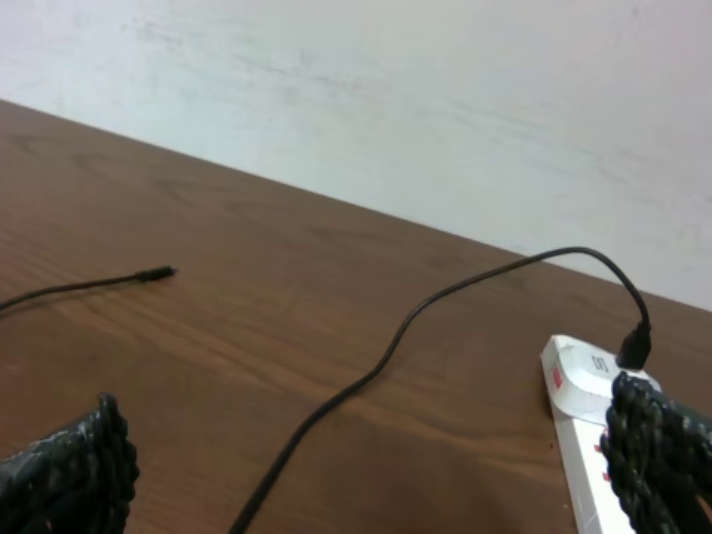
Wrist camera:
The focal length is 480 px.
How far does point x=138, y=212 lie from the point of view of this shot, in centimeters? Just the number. 49.1
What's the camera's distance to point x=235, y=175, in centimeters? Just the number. 62.0
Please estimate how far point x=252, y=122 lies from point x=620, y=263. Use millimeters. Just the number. 492
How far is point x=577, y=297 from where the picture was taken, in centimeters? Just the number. 54.2
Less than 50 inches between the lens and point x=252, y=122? Yes
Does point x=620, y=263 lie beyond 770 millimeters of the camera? No
